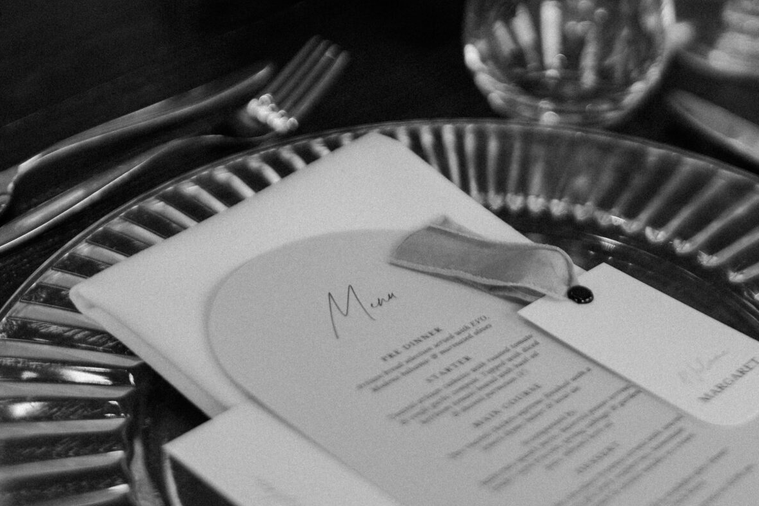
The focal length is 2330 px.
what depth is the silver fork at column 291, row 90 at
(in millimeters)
Roughly 881 mm.
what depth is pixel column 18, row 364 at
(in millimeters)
Roughly 689 mm.
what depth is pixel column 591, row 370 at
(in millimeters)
Roughly 687 mm.
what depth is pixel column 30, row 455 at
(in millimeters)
Roughly 660 mm.
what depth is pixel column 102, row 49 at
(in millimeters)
Roughly 919 mm.
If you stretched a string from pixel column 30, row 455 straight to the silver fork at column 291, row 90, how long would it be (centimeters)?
Roughly 24.8 cm.
